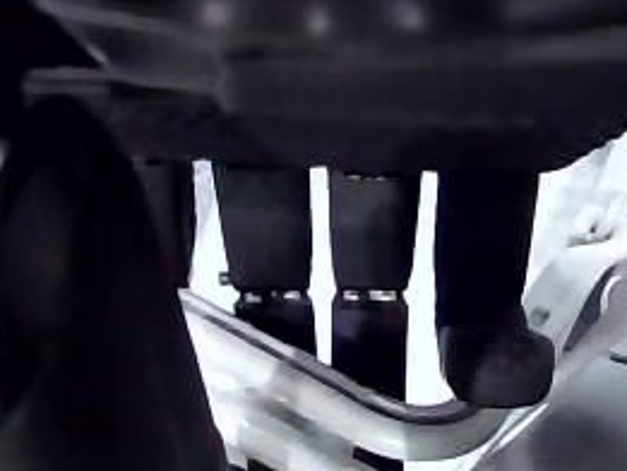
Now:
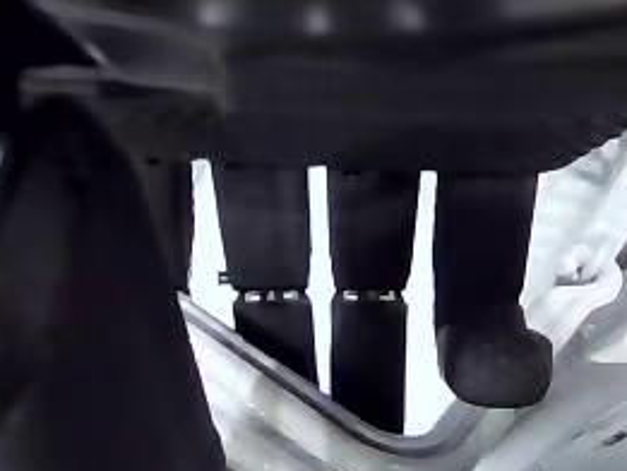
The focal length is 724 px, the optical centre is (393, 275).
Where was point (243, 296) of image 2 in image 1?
on the gripper
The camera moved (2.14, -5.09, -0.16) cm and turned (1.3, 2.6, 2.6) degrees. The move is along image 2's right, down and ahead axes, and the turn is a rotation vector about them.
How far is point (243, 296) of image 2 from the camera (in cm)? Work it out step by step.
Same point in image 1: it moves with the camera, so can't triangulate
Estimated depth ≈ 11.9 cm
